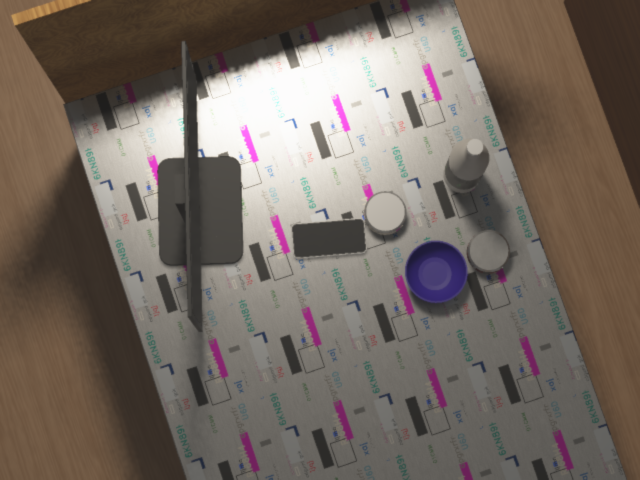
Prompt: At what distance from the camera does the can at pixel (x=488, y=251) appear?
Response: 3.62 meters

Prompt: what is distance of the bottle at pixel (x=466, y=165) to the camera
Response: 3.45 meters

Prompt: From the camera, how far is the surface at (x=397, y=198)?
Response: 3.63 meters

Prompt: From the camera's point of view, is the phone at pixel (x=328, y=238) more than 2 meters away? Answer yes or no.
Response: yes

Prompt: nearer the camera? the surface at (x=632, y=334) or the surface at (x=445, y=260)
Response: the surface at (x=445, y=260)

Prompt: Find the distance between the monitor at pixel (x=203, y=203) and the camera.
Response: 3.65 meters

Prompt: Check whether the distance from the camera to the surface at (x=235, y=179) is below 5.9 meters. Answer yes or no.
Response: yes

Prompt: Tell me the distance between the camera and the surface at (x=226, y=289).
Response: 3.64 meters

